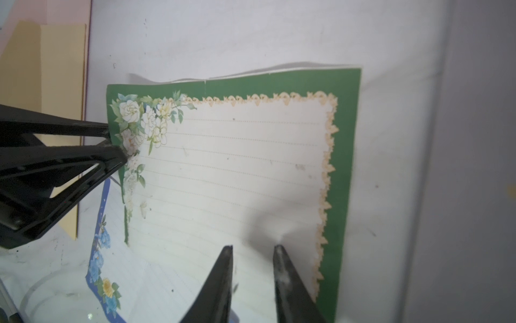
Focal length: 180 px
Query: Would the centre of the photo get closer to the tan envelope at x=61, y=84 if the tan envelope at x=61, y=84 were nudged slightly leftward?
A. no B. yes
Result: A
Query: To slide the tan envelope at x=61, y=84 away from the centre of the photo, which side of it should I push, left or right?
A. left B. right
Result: B
